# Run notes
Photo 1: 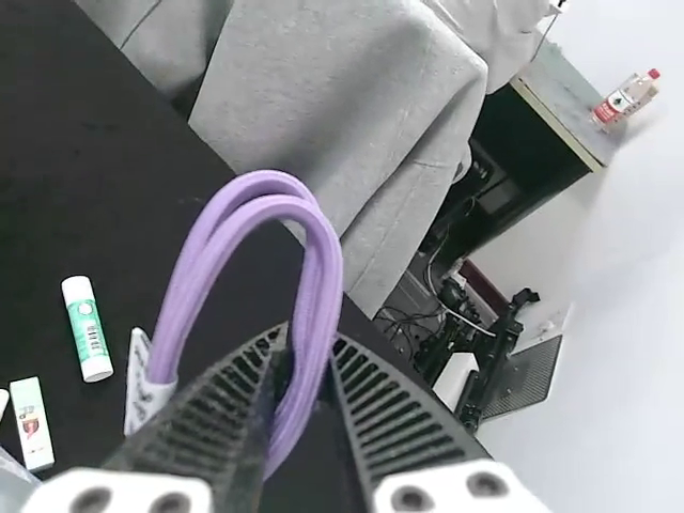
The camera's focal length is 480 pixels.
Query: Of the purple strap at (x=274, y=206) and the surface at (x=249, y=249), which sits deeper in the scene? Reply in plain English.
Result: the surface at (x=249, y=249)
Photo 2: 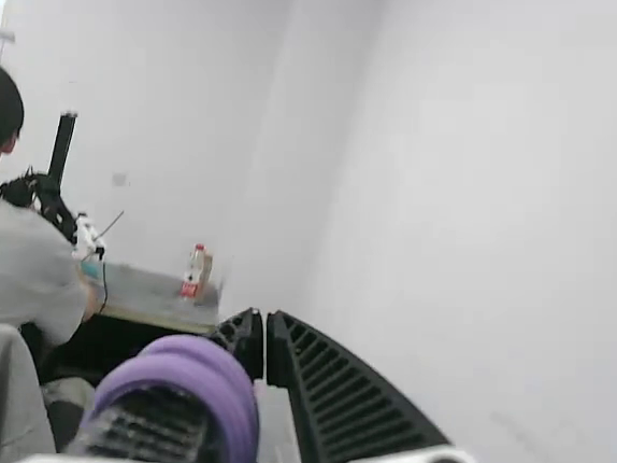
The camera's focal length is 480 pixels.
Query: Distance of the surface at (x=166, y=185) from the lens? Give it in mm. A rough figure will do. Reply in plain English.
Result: The surface at (x=166, y=185) sits about 1787 mm away.
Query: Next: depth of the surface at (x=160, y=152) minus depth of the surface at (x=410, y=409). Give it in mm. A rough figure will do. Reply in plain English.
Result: 1674 mm behind.
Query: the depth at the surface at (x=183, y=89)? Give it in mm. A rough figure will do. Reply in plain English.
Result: Maybe 1741 mm.
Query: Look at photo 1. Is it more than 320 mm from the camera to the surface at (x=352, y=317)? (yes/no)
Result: yes
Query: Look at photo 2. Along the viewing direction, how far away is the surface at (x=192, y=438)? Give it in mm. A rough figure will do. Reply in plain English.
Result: Roughly 87 mm.
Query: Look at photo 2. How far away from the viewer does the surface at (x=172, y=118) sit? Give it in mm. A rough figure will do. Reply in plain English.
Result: Approximately 1753 mm.
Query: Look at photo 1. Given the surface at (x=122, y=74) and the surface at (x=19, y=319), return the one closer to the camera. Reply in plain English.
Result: The surface at (x=19, y=319) sits closer.
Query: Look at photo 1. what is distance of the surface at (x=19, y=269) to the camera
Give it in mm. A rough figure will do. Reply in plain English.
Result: Depth: 367 mm.
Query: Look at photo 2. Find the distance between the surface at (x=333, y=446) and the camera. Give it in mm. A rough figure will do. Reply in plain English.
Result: Roughly 85 mm from the viewpoint.
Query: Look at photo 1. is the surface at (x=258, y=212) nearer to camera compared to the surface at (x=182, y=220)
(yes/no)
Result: yes
